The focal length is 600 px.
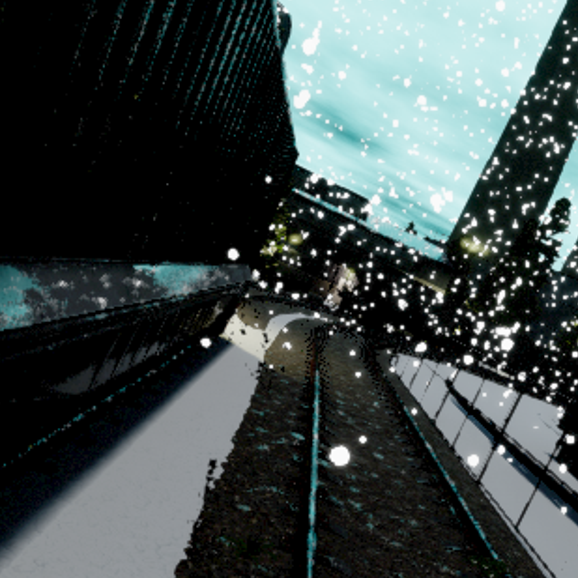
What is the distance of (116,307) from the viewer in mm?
3929

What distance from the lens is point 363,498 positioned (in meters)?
6.62

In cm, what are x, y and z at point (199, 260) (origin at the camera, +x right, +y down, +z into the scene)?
(-95, -24, 722)

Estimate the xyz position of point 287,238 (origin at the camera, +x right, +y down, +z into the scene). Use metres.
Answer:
(0.26, -4.20, 58.51)

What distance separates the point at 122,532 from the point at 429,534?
11.7ft

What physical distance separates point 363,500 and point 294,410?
301 centimetres

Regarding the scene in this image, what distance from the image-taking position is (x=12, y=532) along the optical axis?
363 centimetres

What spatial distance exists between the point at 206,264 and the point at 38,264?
435 cm

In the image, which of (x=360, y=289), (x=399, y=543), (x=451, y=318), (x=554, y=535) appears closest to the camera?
(x=399, y=543)

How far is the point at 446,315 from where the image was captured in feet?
152

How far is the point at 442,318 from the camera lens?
46219mm

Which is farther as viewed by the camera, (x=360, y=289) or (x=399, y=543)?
(x=360, y=289)

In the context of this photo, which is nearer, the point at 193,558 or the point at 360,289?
the point at 193,558

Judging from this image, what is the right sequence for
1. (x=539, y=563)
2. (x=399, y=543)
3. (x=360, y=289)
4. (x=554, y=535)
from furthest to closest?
1. (x=360, y=289)
2. (x=554, y=535)
3. (x=539, y=563)
4. (x=399, y=543)

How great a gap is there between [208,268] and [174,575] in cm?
412

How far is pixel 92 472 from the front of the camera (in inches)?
188

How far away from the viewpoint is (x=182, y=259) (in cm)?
621

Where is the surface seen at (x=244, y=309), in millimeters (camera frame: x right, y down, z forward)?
(-1318, 816, 20154)

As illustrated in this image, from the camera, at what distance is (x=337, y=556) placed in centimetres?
488

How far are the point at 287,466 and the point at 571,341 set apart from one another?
61.7 m

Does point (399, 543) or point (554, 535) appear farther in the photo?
point (554, 535)

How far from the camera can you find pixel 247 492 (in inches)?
222

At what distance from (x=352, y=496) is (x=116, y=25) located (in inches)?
201
